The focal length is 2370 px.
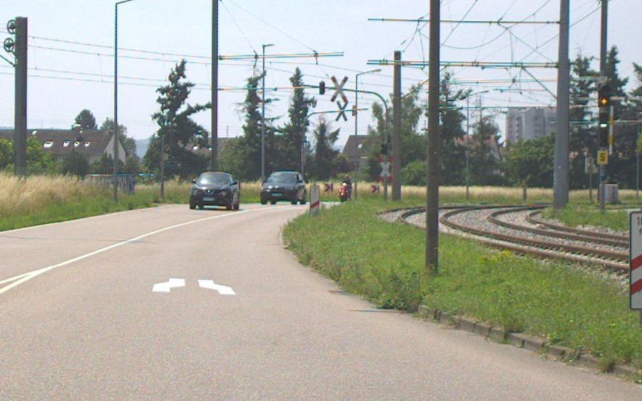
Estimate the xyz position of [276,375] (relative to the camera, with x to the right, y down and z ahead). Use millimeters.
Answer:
(-376, 1484, 20182)

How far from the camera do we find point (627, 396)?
18.7m

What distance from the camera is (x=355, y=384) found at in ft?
63.3

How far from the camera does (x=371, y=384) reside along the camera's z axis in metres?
19.2

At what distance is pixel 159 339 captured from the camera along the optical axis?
2453 centimetres

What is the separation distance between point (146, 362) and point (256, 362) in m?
1.02

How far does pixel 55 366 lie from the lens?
20805mm

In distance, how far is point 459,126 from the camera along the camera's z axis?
3712 centimetres

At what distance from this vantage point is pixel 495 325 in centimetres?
2816

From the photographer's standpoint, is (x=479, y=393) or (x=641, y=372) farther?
(x=641, y=372)

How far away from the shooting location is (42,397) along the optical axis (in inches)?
697

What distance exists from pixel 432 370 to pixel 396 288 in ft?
53.5

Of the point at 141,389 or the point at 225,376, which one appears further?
the point at 225,376

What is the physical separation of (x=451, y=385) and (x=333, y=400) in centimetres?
173

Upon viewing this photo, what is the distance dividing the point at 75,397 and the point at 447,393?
9.78ft

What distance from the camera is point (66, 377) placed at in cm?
1946

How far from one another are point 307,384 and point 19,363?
3.03m

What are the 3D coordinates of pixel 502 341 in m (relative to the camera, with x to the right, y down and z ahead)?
(1.97, 1.52, 25.92)

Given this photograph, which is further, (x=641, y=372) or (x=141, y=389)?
(x=641, y=372)

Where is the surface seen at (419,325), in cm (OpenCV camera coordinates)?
(119, 151, 2880)

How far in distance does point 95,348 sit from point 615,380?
5581 millimetres
